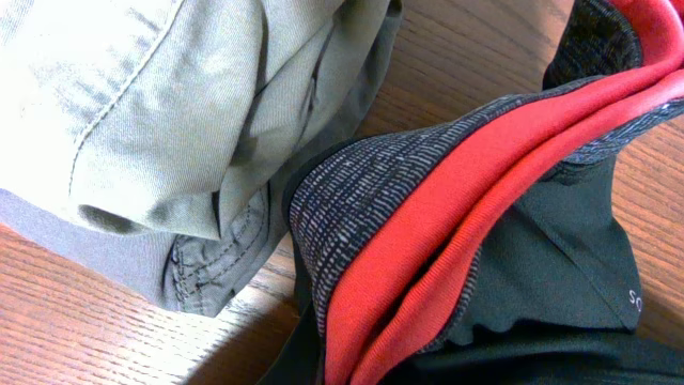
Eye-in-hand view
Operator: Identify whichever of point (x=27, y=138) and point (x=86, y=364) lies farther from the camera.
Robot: Point (x=86, y=364)
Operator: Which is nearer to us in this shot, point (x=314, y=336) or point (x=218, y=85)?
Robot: Point (x=314, y=336)
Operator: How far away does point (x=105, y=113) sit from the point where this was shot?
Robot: About 90 mm
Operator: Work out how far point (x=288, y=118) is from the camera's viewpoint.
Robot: About 112 mm
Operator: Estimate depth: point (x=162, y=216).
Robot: About 98 mm
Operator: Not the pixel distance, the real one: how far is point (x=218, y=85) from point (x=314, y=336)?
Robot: About 72 mm
